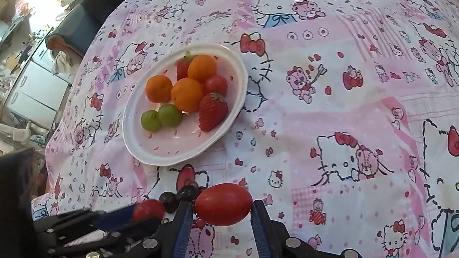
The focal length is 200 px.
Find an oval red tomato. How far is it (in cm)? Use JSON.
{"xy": [223, 205], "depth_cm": 11.7}
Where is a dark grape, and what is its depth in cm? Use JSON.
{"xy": [167, 198], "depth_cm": 21.8}
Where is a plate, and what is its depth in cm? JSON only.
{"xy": [171, 146], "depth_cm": 25.6}
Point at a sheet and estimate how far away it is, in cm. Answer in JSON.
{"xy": [358, 135], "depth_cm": 15.5}
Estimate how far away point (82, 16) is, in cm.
40.5
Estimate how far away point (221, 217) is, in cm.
11.9
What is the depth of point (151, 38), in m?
0.361
